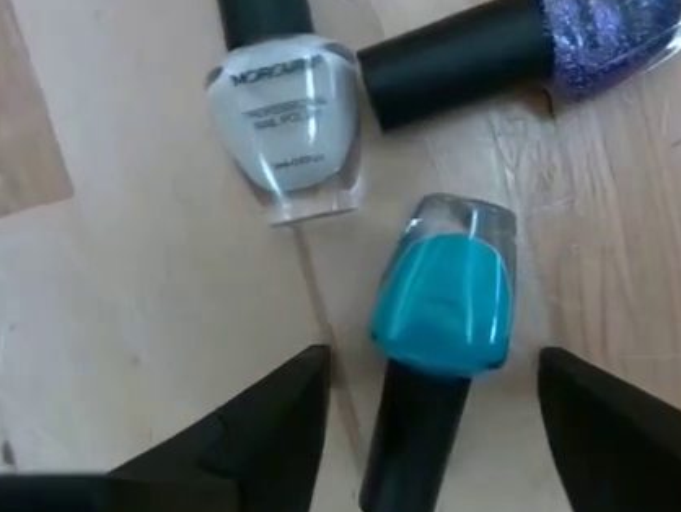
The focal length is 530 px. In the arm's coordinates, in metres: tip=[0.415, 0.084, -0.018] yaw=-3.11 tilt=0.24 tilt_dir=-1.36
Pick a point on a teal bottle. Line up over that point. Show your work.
Teal bottle: pixel (437, 330)
Where the gripper would land: (434, 368)
Error right in the image ≈ -0.001 m
Error up in the image ≈ 0.014 m
Image right, in the arm's axes = (cos(yaw), sin(yaw)) = (cos(-3.11), sin(-3.11)) = (-1.000, -0.032)
Image up, in the arm's axes = (-sin(yaw), cos(yaw)) = (0.032, -1.000)
Move = error right × image right + error up × image up = -0.001 × (-1.000, -0.032) + 0.014 × (0.032, -1.000) = (0.001, -0.014) m
Goal = tip + move = (0.415, 0.084) + (0.001, -0.014) = (0.416, 0.070) m
Distance to move = √(0.001² + (-0.014)²) = 0.014 m
Lined up before moving (within 0.02 m)? 0.014 < 0.02, so yes
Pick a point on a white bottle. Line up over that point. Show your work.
White bottle: pixel (284, 123)
Where the gripper would land: (434, 368)
Error right in the image ≈ -0.026 m
Error up in the image ≈ 0.047 m
Image right, in the arm's axes = (cos(yaw), sin(yaw)) = (cos(-3.11), sin(-3.11)) = (-1.000, -0.032)
Image up, in the arm's axes = (-sin(yaw), cos(yaw)) = (0.032, -1.000)
Move = error right × image right + error up × image up = -0.026 × (-1.000, -0.032) + 0.047 × (0.032, -1.000) = (0.028, -0.046) m
Goal = tip + move = (0.415, 0.084) + (0.028, -0.046) = (0.443, 0.038) m
Distance to move = √(0.028² + (-0.046)²) = 0.054 m
Lined up before moving (within 0.02 m)? 0.054 ≥ 0.02, so no
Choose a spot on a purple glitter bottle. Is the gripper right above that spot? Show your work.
Purple glitter bottle: pixel (605, 23)
Where the gripper would land: (434, 368)
Error right in the image ≈ 0.026 m
Error up in the image ≈ 0.063 m
Image right, in the arm's axes = (cos(yaw), sin(yaw)) = (cos(-3.11), sin(-3.11)) = (-1.000, -0.032)
Image up, in the arm's axes = (-sin(yaw), cos(yaw)) = (0.032, -1.000)
Move = error right × image right + error up × image up = 0.026 × (-1.000, -0.032) + 0.063 × (0.032, -1.000) = (-0.024, -0.064) m
Goal = tip + move = (0.415, 0.084) + (-0.024, -0.064) = (0.391, 0.020) m
Distance to move = √((-0.024)² + (-0.064)²) = 0.068 m
Lined up (within 0.02 m)? 0.068 ≥ 0.02, so no
